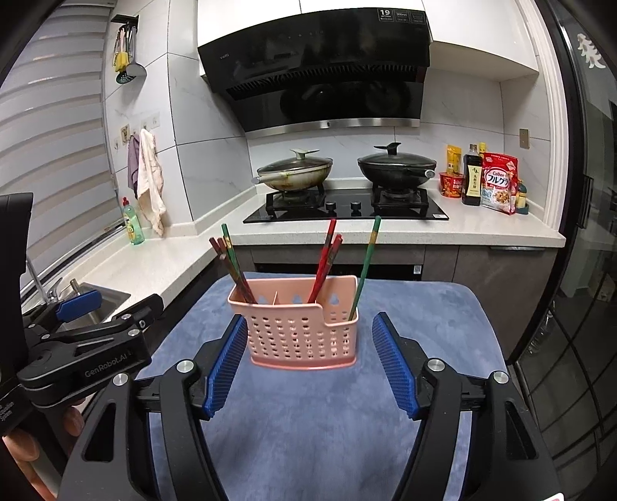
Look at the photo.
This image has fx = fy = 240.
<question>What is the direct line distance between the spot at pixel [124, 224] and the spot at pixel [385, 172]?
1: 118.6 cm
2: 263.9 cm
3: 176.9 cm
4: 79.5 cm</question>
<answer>1: 118.6 cm</answer>
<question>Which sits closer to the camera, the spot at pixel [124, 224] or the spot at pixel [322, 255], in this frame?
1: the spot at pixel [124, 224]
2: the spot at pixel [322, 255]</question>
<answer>2: the spot at pixel [322, 255]</answer>
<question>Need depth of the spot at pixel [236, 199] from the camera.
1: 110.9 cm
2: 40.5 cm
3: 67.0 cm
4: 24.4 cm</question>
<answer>1: 110.9 cm</answer>
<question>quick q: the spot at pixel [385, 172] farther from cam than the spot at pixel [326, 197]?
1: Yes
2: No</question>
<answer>2: No</answer>
